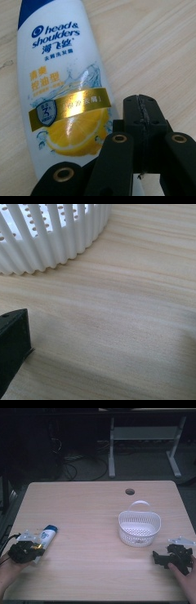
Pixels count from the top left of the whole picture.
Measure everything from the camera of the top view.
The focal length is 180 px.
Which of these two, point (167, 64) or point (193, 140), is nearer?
point (193, 140)

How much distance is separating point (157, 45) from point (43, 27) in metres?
0.097

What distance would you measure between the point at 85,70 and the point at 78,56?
1.1 cm

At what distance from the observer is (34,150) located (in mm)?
109

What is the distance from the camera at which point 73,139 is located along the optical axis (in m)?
0.101

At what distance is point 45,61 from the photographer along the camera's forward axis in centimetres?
11.9

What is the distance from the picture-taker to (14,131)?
0.466 feet

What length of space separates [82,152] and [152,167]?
40mm

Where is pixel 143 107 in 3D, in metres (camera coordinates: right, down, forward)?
(0.024, 0.005, 0.090)

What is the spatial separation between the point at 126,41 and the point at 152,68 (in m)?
0.035

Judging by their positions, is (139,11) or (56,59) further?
(139,11)

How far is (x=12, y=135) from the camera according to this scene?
141 mm

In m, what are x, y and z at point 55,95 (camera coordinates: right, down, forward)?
(-0.025, -0.002, 0.110)

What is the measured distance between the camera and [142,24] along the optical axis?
167 millimetres

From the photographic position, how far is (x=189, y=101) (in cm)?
14.0

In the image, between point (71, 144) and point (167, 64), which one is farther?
point (167, 64)

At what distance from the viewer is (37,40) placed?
4.94 inches
